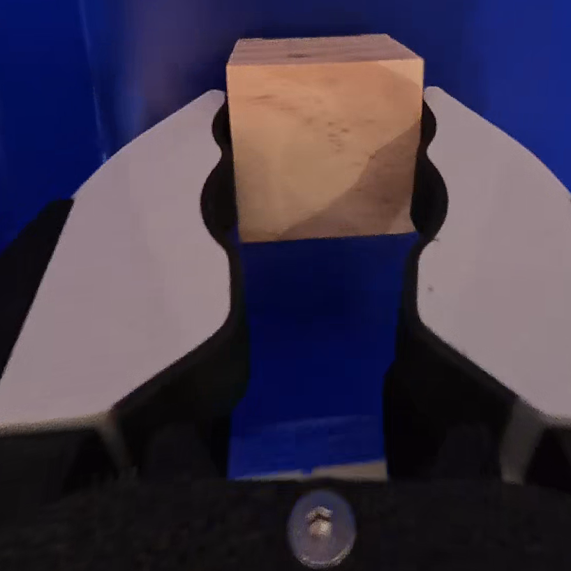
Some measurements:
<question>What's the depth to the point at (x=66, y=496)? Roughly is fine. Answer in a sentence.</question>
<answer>That's 6 centimetres.</answer>
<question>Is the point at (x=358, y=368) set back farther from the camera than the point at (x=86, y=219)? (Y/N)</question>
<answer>Y.</answer>
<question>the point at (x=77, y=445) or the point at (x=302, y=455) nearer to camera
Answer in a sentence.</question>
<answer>Pretty sure it's the point at (x=77, y=445).</answer>
